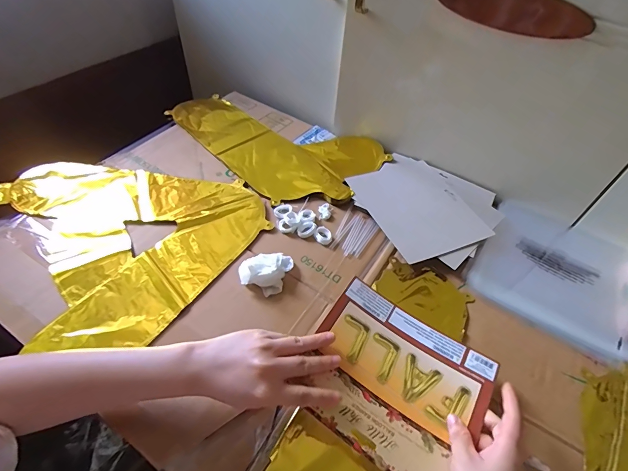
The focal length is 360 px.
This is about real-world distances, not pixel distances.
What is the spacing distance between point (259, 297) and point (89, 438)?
647 mm

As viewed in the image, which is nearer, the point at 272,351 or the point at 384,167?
the point at 272,351

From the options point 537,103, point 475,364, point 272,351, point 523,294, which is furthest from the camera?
point 537,103

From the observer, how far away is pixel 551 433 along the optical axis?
385 mm

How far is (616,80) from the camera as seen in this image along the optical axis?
547mm

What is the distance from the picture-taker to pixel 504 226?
22.60 inches

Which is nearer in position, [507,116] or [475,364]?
[475,364]

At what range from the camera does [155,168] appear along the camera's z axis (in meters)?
0.628

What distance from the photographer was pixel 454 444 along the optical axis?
1.103ft

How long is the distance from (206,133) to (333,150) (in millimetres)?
246

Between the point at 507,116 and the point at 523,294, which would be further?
the point at 507,116

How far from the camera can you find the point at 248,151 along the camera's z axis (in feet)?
2.175

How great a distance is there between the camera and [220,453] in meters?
0.369

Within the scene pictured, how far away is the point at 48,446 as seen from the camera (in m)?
0.774

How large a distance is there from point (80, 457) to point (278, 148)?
76.5cm

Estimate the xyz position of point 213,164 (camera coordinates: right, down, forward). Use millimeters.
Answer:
(-178, -124, 643)

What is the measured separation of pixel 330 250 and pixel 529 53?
0.452 m

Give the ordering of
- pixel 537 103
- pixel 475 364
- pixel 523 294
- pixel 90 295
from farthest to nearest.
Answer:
pixel 537 103
pixel 523 294
pixel 90 295
pixel 475 364

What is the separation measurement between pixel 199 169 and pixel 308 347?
1.303 ft

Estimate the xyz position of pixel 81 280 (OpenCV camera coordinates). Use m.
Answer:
(-0.300, 0.058, 0.473)

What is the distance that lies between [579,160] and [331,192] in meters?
0.418

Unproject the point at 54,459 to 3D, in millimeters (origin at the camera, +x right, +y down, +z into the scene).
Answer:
(-532, 461, 756)

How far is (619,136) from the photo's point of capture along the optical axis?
0.564 meters
